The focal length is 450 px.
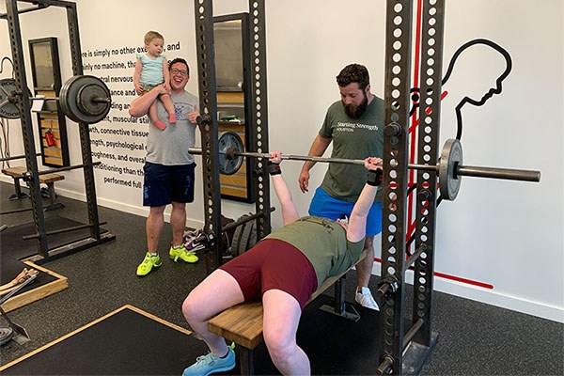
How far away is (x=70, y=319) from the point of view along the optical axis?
2.55 metres

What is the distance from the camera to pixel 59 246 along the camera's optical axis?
3596 millimetres

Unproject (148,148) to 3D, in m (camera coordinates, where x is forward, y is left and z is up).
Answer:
(3.13, 0.94, 0.28)

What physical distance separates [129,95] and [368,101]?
2.73 m

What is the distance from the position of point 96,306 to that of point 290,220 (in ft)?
4.47

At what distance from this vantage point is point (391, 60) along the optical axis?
1.56 metres

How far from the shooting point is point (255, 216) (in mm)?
2604

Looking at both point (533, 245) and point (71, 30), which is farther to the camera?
point (71, 30)

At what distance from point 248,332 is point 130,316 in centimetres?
120

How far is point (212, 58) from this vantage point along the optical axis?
6.57ft

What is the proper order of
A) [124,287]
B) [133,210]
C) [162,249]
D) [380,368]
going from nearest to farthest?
[380,368], [124,287], [162,249], [133,210]

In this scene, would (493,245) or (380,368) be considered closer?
(380,368)

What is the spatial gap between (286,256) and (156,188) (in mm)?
1607

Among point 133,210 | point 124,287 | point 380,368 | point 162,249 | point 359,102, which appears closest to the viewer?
point 380,368

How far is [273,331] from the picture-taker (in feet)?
5.24

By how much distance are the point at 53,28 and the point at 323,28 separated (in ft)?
11.3

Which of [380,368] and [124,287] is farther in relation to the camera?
[124,287]

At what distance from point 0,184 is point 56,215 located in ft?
7.06

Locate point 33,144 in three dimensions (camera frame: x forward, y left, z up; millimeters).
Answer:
(3246, 1811, 318)

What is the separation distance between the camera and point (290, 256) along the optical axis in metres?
1.81

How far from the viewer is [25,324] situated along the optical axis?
8.19 ft

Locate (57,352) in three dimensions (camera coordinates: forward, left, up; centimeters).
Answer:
(218, 110, -81)

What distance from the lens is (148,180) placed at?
312cm
